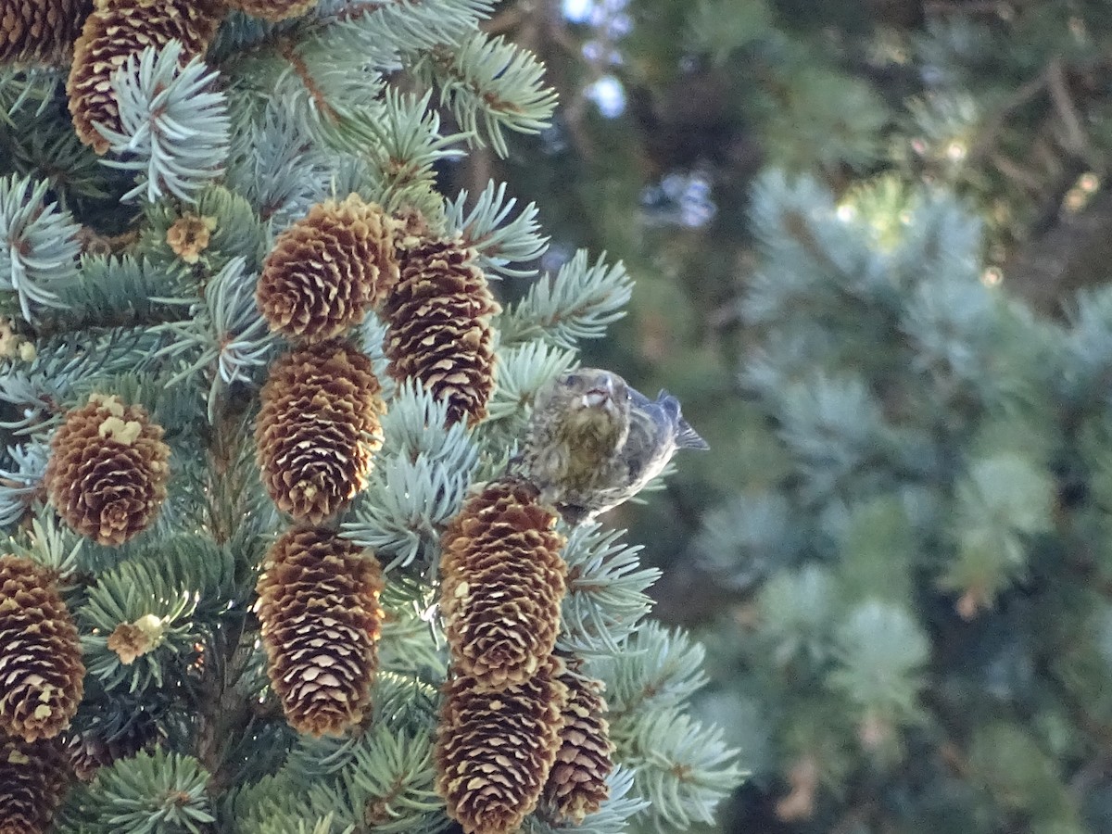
1. Calculate the distance from the small pine cone @ column 502, row 585 to the bird @ column 599, row 441. Give it in inches.
Roughly 3.6 inches.
2. Calculate the distance from the surface at column 469, row 46 to the surface at column 91, row 448. Give it in inches.
Roughly 9.9 inches.
3. Calculate the distance from the surface at column 393, row 495 to the surface at column 415, row 357. Give it in inches.
Roughly 2.7 inches.
4. Let me know the depth of the bird @ column 599, row 441. Give it in inches.
It's about 31.7 inches away.
5. From the camera, how far is the small pine cone @ column 502, row 585 (inches)?
29.1 inches or so.
6. how far away is the surface at column 91, row 448 from the camera in this shot
Give it in inches.
About 29.5 inches.
7. What distance separates the surface at column 469, row 46 from the camera (inches)?
I'd estimate 34.2 inches.
8. What distance separates the surface at column 393, row 495 from the camera (inches)?
Close to 29.9 inches.
